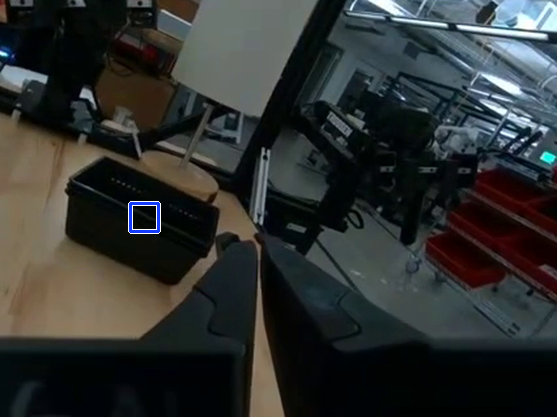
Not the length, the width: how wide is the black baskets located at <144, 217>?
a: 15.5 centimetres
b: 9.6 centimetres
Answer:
a
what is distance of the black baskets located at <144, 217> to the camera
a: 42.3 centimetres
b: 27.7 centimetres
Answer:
a
